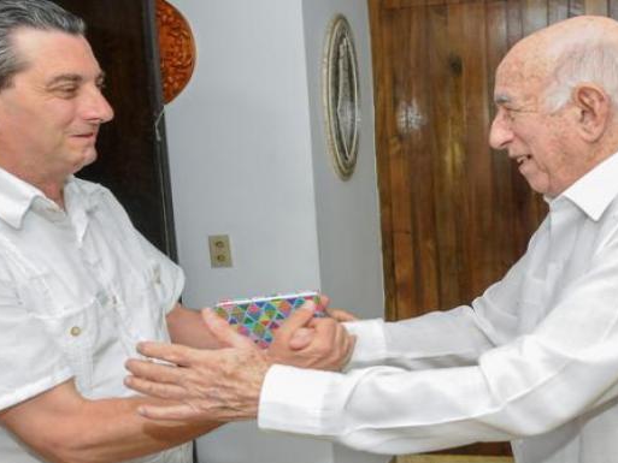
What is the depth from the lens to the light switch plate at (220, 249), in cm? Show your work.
Edges: (218, 234), (222, 267)
Actual size parallel to the image plane ~ 11.1 cm
Size in pixels = sqrt((222 - 218)**2 + (267 - 234)**2) = 33 px
Focal length ~ 810 px
Depth = focal length * actual size / size in pixels = 810 * 11.1 / 33 = 272.5 cm
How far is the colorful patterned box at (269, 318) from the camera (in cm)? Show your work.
Edges: (215, 310), (319, 298)
Actual size parallel to the image plane ~ 21.7 cm
Size in pixels = sqrt((319 - 215)**2 + (310 - 298)**2) = 105 px
Depth = focal length * actual size / size in pixels = 810 * 21.7 / 105 = 167.4 cm
